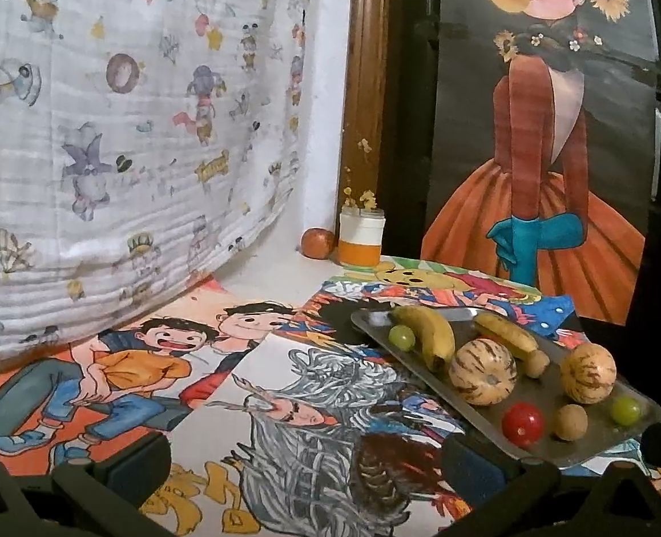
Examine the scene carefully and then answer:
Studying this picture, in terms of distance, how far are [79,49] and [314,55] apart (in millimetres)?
637

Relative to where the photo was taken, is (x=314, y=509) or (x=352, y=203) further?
(x=352, y=203)

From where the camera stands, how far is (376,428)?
248 mm

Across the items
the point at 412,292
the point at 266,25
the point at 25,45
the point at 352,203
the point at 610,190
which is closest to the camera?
the point at 25,45

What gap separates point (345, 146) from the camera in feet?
2.703

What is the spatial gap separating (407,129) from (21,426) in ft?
3.235

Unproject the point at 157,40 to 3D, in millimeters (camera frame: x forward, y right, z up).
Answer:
(306, -142, 204)

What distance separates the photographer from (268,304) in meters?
0.498

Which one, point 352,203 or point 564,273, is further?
point 564,273

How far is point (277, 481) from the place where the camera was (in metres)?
0.186

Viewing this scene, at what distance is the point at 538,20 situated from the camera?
2.781 feet

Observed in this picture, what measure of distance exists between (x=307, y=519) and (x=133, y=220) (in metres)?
0.274

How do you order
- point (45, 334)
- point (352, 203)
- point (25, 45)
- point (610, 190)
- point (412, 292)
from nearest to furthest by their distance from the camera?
1. point (25, 45)
2. point (45, 334)
3. point (412, 292)
4. point (352, 203)
5. point (610, 190)

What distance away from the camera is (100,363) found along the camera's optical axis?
0.287m

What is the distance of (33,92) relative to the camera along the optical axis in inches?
8.28

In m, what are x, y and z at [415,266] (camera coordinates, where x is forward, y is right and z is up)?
(0.785, 0.160, 0.005)

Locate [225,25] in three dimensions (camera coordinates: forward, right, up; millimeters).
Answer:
(408, -110, 276)

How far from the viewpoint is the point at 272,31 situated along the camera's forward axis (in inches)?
22.27

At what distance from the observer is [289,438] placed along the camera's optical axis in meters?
0.231

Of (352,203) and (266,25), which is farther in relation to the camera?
(352,203)

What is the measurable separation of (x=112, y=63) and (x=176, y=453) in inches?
11.20

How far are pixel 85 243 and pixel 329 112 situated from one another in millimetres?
646

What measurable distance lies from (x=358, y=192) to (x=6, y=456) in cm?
75.0
